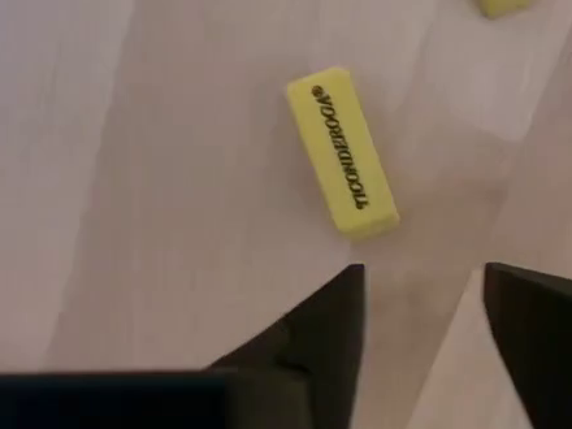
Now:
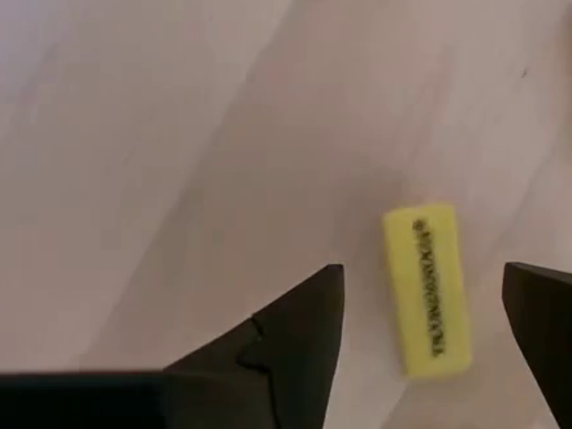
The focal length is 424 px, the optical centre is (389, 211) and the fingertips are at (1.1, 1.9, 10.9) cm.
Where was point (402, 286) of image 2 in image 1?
[313, 151]
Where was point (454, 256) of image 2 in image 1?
[357, 114]
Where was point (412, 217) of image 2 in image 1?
[311, 86]
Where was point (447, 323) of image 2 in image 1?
[364, 177]
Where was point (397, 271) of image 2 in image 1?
[306, 138]
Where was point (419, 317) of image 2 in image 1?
[337, 175]
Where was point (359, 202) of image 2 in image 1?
[264, 82]
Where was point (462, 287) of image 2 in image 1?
[371, 143]
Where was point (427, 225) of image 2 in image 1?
[325, 91]
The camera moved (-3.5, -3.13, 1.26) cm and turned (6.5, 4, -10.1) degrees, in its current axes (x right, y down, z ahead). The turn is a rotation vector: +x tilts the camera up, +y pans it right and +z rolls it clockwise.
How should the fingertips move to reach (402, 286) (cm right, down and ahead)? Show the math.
Match in image 1: (313, 151)
Lens distortion: small
With the camera's turn undone = (313, 151) rotated by (-6.5, -4, 10.1) degrees = (291, 184)
Disparity in x = 291 - 402 = -111 px
Pixels from centre = 291 - 389 = -98 px
Depth = (focal length * move right - pixels from centre * move ahead) / disparity = (424 * (-3.5) - (-98) * 1.26) / (-111) = (-1484 - (-123.48)) / (-111) = -1360.52 / (-111) = 12.3 cm
Right of the camera = (x - centre x) * depth / focal length = (402 - 389) * 12.3 / 424 = 0.4 cm
Down from the camera = (y - centre y) * depth / focal length = (286 - 211) * 12.3 / 424 = 2.2 cm
From the fingertips = (right, down, depth) - fingertips = (0.4, 2.2, 12.3) - (1.1, 1.9, 10.9) = (-0.7, 0.3, 1.4) cm
If I closed now, would that point be between the fingertips? maybe
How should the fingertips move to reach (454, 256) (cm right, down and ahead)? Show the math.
Match in image 1: (357, 114)
Lens distortion: small
With the camera's turn undone = (357, 114) rotated by (-6.5, -4, 10.1) degrees = (341, 156)
Disparity in x = 341 - 454 = -113 px
Pixels from centre = 341 - 389 = -48 px
Depth = (focal length * move right - pixels from centre * move ahead) / disparity = (424 * (-3.5) - (-48) * 1.26) / (-113) = (-1484 - (-60.48)) / (-113) = -1423.52 / (-113) = 12.6 cm
Right of the camera = (x - centre x) * depth / focal length = (454 - 389) * 12.6 / 424 = 1.9 cm
Down from the camera = (y - centre y) * depth / focal length = (256 - 211) * 12.6 / 424 = 1.3 cm
From the fingertips = (right, down, depth) - fingertips = (1.9, 1.3, 12.6) - (1.1, 1.9, 10.9) = (0.8, -0.6, 1.7) cm
If I closed now, would that point be between the fingertips? no
